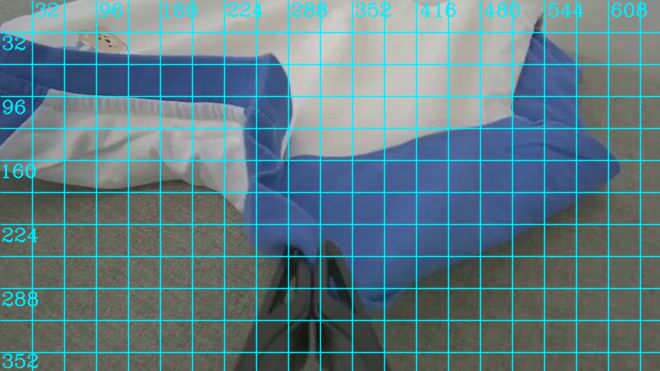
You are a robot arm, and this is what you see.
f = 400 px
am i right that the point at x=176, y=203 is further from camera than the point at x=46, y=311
yep

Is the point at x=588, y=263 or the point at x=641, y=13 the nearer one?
the point at x=588, y=263

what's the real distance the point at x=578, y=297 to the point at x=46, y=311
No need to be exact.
24 centimeters

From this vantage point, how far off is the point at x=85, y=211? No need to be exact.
21 centimeters

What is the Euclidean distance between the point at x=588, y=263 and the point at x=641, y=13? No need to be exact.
29 centimeters

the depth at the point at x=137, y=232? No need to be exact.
20 centimeters

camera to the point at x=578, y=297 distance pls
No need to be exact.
17 centimeters

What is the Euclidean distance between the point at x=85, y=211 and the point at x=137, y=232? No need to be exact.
4 centimeters

